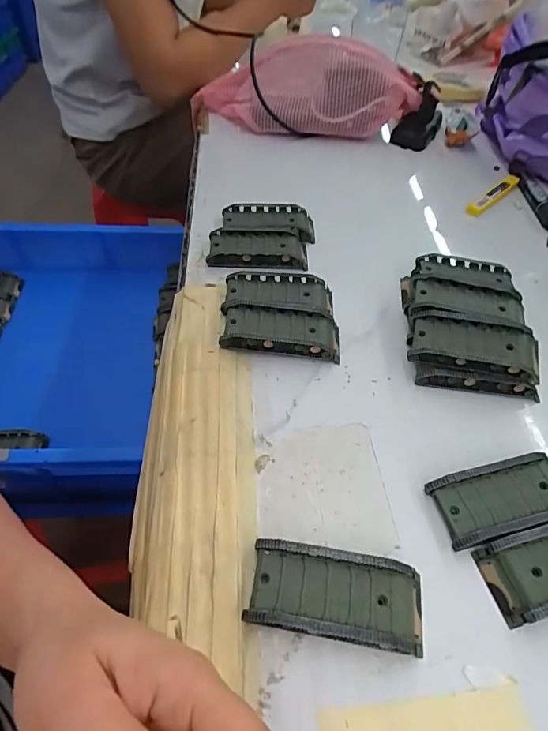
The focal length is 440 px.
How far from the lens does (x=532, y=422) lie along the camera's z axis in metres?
0.34

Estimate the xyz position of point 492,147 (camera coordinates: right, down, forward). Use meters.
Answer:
(0.309, -0.309, 0.623)

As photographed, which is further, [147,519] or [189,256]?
[189,256]

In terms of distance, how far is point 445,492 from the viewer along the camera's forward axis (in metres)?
0.29

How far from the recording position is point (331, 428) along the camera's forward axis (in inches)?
12.88

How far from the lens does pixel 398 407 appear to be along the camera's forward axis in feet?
1.12

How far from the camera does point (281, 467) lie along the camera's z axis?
0.30m

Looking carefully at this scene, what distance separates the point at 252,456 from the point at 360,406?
0.306 ft

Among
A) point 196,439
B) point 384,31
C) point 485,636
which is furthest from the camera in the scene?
point 384,31

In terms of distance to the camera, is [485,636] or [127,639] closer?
[127,639]

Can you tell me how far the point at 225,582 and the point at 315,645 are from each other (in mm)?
59

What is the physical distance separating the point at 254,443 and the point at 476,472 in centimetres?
15.1

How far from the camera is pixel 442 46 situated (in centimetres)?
80.8

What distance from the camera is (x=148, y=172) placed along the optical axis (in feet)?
2.96

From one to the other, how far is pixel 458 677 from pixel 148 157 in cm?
93.5

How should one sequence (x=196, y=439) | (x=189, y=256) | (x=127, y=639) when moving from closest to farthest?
(x=127, y=639) → (x=196, y=439) → (x=189, y=256)

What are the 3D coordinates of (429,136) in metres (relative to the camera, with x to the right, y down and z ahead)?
(0.218, -0.322, 0.620)

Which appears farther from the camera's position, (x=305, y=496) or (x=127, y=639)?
(x=305, y=496)

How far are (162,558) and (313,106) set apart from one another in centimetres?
59.5

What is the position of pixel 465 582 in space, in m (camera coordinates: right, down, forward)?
(0.115, 0.131, 0.265)

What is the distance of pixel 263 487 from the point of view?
0.29 m

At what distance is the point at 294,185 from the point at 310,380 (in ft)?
1.35

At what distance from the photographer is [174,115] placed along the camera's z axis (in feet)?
2.66
